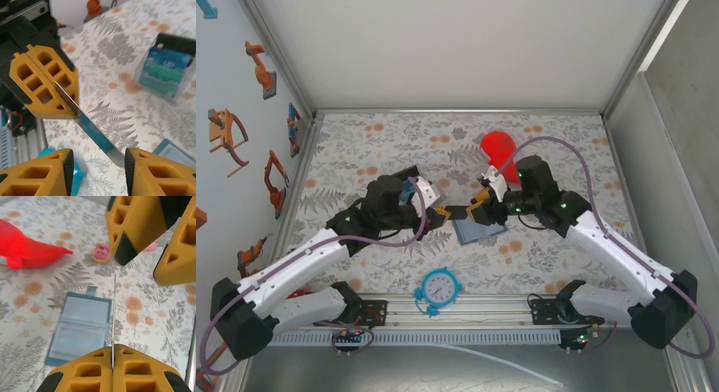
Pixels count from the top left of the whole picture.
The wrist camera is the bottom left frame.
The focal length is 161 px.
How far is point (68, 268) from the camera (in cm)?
42.3
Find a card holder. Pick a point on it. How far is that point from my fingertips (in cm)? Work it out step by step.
Where the fingertips would meet: at (113, 353), depth ≈ 9.3 cm
Card holder: at (81, 330), depth ≈ 31.9 cm
Ahead = object depth − fingertip depth = 31.9 − 9.3 = 22.6 cm
Right of the fingertips ≈ -5.9 cm
Down from the fingertips ≈ 3.8 cm
Total distance = √(ahead² + right² + down²) = √(22.6² + (-5.9)² + 3.8²) = 23.7 cm
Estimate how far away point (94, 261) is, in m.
0.453
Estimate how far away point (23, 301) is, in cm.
35.0
